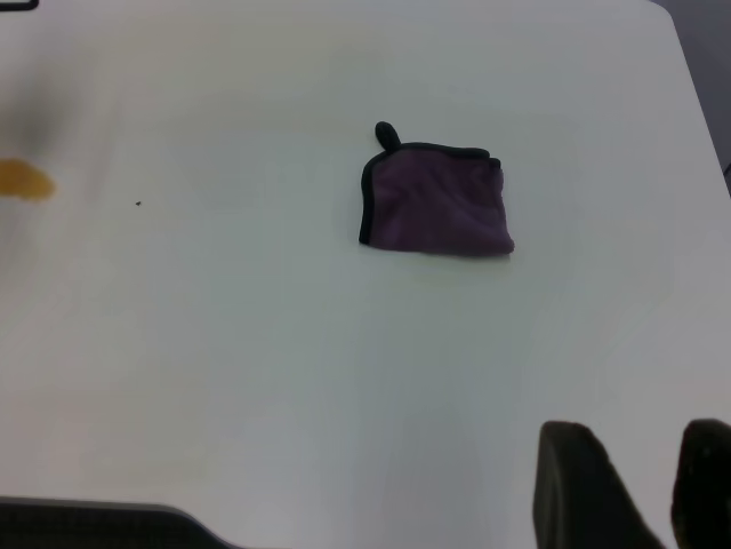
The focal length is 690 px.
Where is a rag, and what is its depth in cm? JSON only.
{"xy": [440, 212], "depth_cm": 57.7}
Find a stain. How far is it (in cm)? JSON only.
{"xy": [23, 180], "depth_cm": 59.1}
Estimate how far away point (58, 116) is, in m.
0.63
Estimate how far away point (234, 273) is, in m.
0.55
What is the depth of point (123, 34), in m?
0.69
